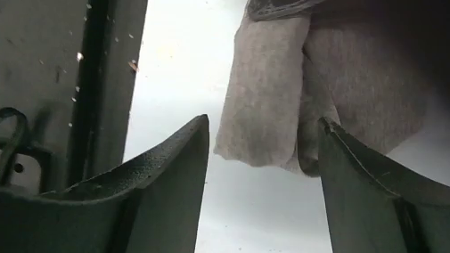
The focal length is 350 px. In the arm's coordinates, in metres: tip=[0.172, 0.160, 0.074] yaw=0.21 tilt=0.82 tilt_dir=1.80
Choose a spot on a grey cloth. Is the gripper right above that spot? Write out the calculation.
Grey cloth: at (298, 73)
Where the gripper would land: (264, 114)
Error right in the image ≈ 0.018 m
Error up in the image ≈ 0.020 m
Image right, in the arm's axes = (cos(yaw), sin(yaw)) = (cos(0.21), sin(0.21)) = (0.978, 0.208)
Image up, in the arm's axes = (-sin(yaw), cos(yaw)) = (-0.208, 0.978)
Move = error right × image right + error up × image up = 0.018 × (0.978, 0.208) + 0.020 × (-0.208, 0.978) = (0.013, 0.023) m
Goal = tip + move = (0.172, 0.160) + (0.013, 0.023) = (0.185, 0.183) m
Distance to move = √(0.013² + 0.023²) = 0.026 m
Lined up (within 0.02 m)? 0.026 ≥ 0.02, so no
